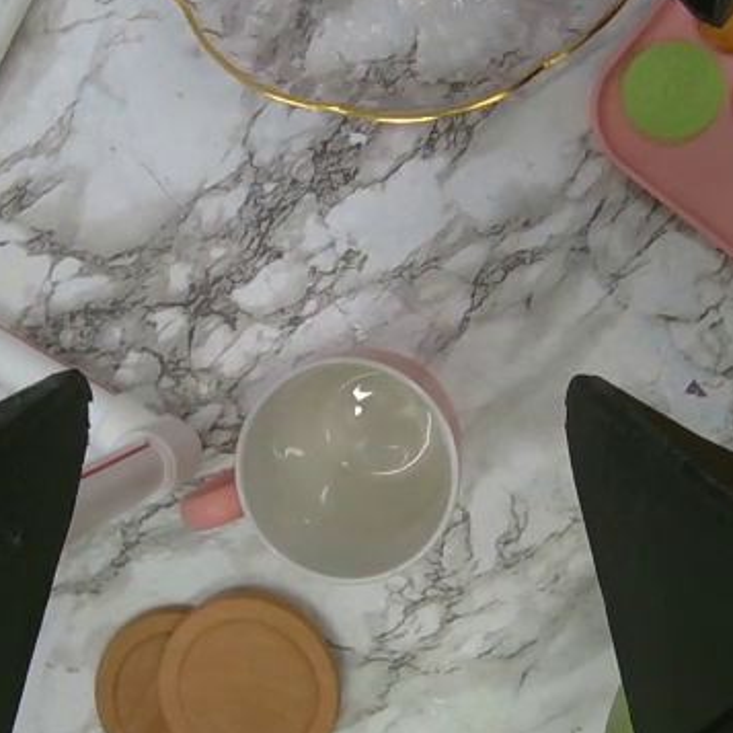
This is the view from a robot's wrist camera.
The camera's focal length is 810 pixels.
Query: For someone facing the lens head-on, which arm, right or left, would have to reach across their body to touch the green macaron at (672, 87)?
Result: right
Query: If I pad the canvas so the green macaron ends up centred, which side needs no padding, left or right?
Result: left
Query: Of the two upright gridlines in a rule-of-thirds overlay, which one, right or left, is closer to the brown coaster at (247, 676)?
Result: left
